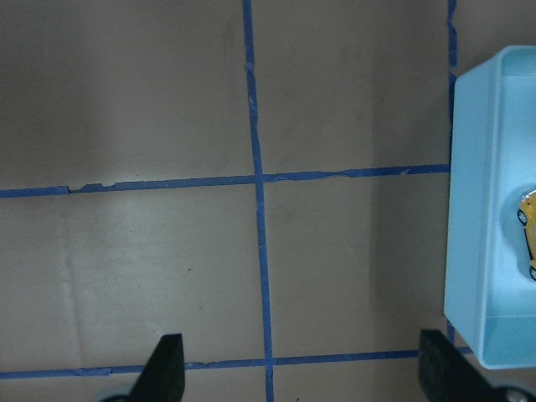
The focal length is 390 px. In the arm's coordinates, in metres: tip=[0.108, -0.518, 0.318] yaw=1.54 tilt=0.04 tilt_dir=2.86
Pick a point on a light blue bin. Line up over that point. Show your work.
Light blue bin: at (487, 115)
Where the gripper would land: (277, 229)
Offset right in the image: about 0.206 m
Offset up in the image: about 0.121 m
Image right, in the arm's axes = (cos(yaw), sin(yaw)) = (cos(1.54), sin(1.54)) = (0.031, 1.000)
Image up, in the arm's axes = (-sin(yaw), cos(yaw)) = (-1.000, 0.031)
Move = offset right * image right + offset up * image up = 0.206 * (0.031, 1.000) + 0.121 * (-1.000, 0.031) = (-0.115, 0.210) m
New position = tip + move = (0.108, -0.518) + (-0.115, 0.210) = (-0.007, -0.308) m
Distance to move = sqrt((-0.115)^2 + 0.210^2) = 0.239 m
Already lined up (within 0.02 m)? 0.239 >= 0.02, so no
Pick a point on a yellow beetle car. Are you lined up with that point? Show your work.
Yellow beetle car: at (523, 215)
Where the gripper would land: (277, 229)
Offset right in the image: about 0.300 m
Offset up in the image: about 0.010 m
Image right, in the arm's axes = (cos(yaw), sin(yaw)) = (cos(1.54), sin(1.54)) = (0.031, 1.000)
Image up, in the arm's axes = (-sin(yaw), cos(yaw)) = (-1.000, 0.031)
Move = offset right * image right + offset up * image up = 0.300 * (0.031, 1.000) + 0.010 * (-1.000, 0.031) = (-0.001, 0.300) m
New position = tip + move = (0.108, -0.518) + (-0.001, 0.300) = (0.107, -0.218) m
Distance to move = sqrt((-0.001)^2 + 0.300^2) = 0.300 m
Lined up (within 0.02 m)? 0.300 >= 0.02, so no
